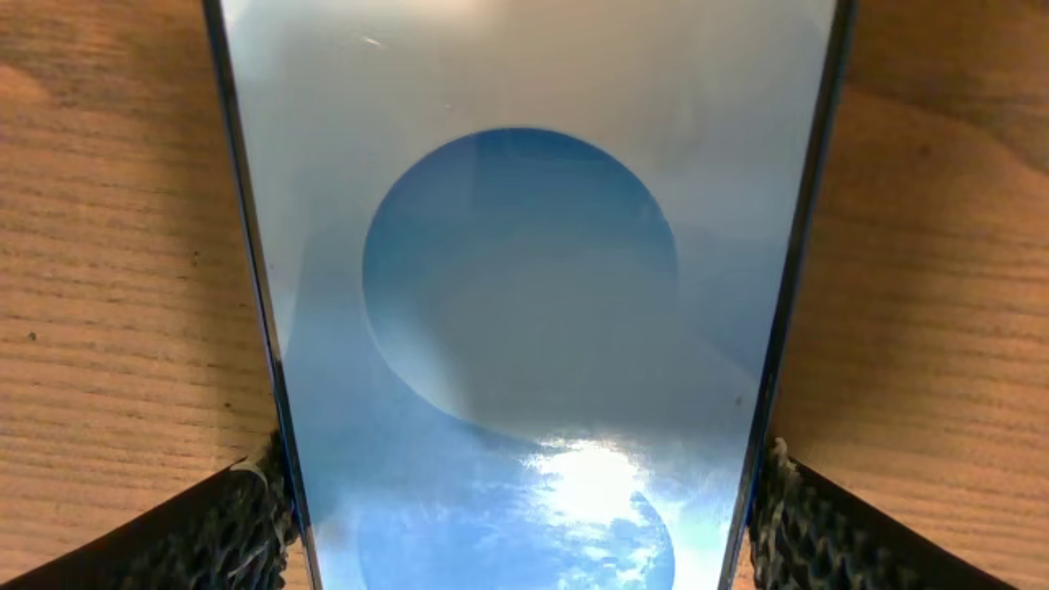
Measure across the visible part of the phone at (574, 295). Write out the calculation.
Actual size ~ 7.8 cm
Endpoints: (258, 295), (792, 295)
Size in the image = 792 - 258 = 534 px
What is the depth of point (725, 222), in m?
0.071
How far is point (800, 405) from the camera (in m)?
0.090
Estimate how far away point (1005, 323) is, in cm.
8.4
